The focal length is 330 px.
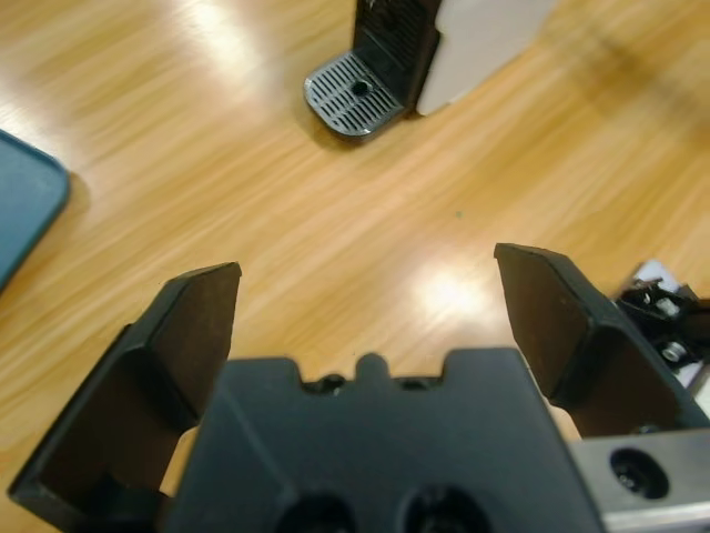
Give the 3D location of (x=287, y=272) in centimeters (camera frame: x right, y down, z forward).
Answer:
(-6.9, -1.4, 30.6)

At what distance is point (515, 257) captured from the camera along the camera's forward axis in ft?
0.365

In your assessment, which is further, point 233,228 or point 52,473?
point 233,228

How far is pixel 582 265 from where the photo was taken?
34.2 centimetres

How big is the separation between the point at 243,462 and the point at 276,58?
415mm

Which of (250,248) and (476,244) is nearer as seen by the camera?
(250,248)

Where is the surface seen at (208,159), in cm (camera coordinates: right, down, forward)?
(-15.0, -12.5, 32.0)

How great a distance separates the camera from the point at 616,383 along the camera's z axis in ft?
0.243

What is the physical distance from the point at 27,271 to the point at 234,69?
0.274 meters

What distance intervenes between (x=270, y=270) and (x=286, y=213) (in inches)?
2.29

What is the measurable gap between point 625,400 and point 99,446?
110 millimetres

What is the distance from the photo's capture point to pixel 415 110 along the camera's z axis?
357mm

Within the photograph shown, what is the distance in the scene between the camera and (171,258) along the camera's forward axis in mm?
297

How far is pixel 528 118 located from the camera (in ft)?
1.223

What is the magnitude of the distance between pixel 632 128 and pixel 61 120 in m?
0.621

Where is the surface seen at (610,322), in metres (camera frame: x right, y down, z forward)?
(0.055, 0.008, 0.073)

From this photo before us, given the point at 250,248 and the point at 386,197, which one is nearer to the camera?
the point at 250,248

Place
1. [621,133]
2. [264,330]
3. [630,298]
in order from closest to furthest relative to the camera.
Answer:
[264,330] < [630,298] < [621,133]

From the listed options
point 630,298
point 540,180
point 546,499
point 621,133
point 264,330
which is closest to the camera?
point 546,499

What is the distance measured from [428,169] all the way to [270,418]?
33.9 cm

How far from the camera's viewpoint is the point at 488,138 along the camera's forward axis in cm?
36.1

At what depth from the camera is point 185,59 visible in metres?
0.339

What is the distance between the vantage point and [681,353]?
0.953 feet
